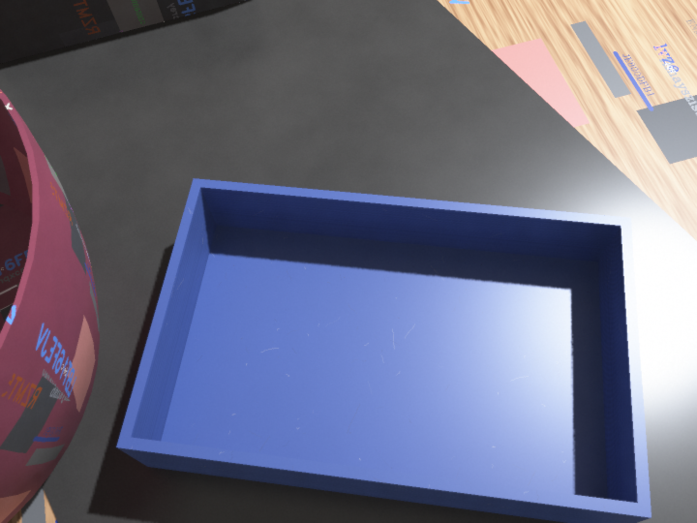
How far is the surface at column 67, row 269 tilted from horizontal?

about 86°

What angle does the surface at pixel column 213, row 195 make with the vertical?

about 0°

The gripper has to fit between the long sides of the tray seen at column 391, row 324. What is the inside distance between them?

about 12.0cm

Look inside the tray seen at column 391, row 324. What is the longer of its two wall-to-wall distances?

about 19.7cm

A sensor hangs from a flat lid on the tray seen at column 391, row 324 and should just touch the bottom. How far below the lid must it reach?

about 3.6cm

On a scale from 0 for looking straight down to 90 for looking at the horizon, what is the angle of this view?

about 27°

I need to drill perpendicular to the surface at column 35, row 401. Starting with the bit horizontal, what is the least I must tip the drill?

about 7°

